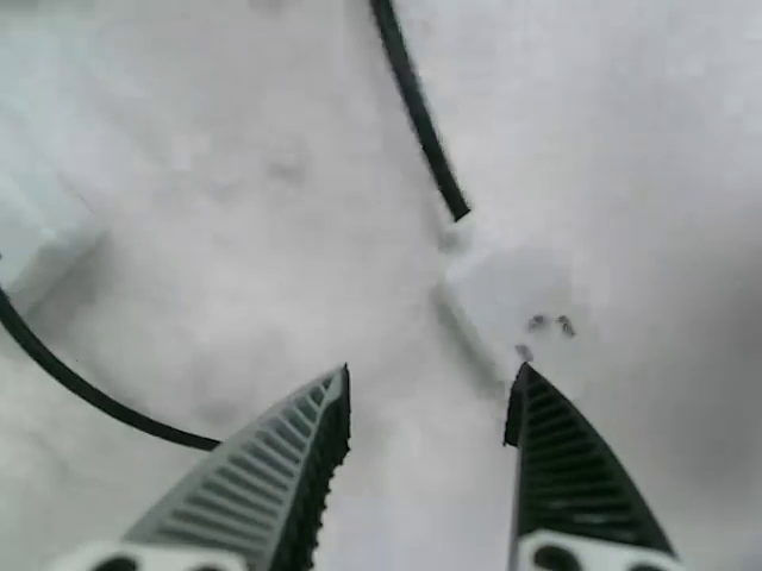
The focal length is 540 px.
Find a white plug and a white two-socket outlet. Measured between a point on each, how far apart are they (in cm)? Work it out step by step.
White plug: at (508, 297), depth ≈ 14.5 cm
White two-socket outlet: at (49, 226), depth ≈ 12.7 cm
Offset across the image ≈ 11.3 cm
Depth offset = 14.5 - 12.7 = 1.8 cm
Total distance = √(offset across the image² + depth offset²) = √(11.3² + 1.8²) = 11.4 cm
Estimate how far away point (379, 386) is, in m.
0.15
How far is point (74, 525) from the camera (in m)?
0.17
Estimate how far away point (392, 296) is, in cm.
14.4
